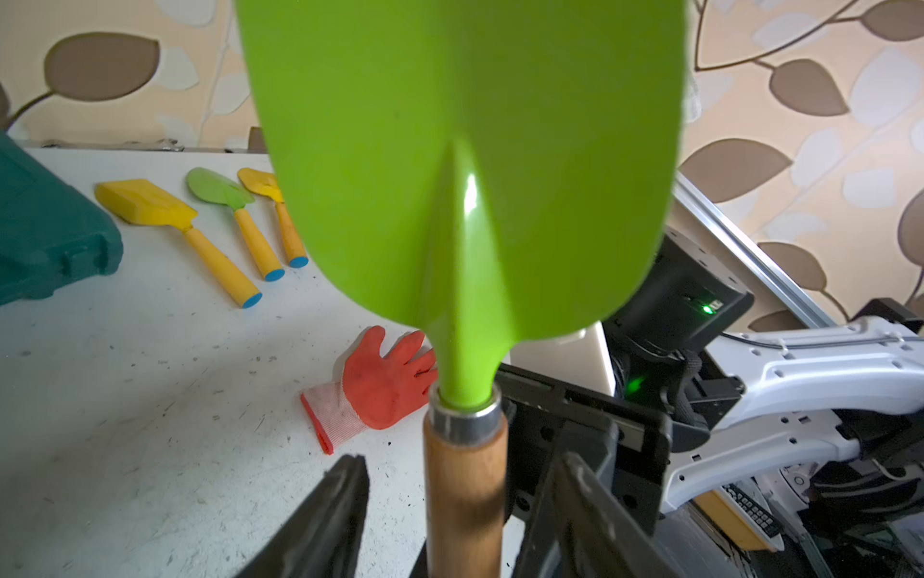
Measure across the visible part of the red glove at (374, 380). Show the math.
Physical span ≈ 15.7 cm
Opposite edges: (310, 417), (412, 359)
Span in the image = √((412 - 310)² + (417 - 359)²) = 117 px
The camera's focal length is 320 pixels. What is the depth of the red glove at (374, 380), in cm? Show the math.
Distance = focal length × physical span / span in the image = 320 × 15.7 / 117 = 42.9 cm
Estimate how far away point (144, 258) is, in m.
0.348
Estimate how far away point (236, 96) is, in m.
0.517
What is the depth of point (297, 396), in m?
0.356
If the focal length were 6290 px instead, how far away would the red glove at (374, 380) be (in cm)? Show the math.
Distance = focal length × physical span / span in the image = 6290 × 15.7 / 117 = 844.0 cm
